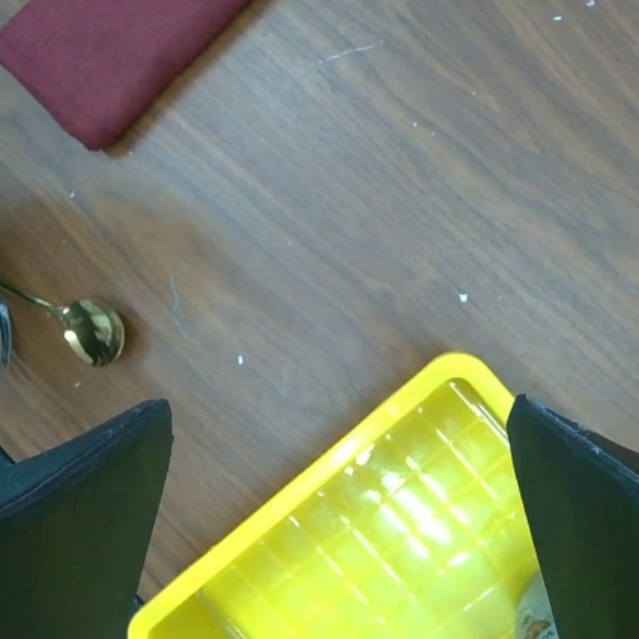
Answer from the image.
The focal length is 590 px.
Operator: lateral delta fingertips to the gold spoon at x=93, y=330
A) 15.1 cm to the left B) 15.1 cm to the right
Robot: A
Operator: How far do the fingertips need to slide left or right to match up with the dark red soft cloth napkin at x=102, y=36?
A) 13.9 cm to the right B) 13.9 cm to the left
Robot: B
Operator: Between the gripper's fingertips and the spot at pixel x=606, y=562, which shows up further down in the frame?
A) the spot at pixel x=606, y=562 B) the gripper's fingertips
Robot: A
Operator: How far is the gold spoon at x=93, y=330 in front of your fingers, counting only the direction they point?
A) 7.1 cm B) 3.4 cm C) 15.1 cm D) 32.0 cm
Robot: C
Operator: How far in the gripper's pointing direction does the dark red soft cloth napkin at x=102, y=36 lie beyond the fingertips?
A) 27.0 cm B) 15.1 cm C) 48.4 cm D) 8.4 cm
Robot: A
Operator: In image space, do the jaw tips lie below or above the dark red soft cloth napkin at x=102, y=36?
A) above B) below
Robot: B
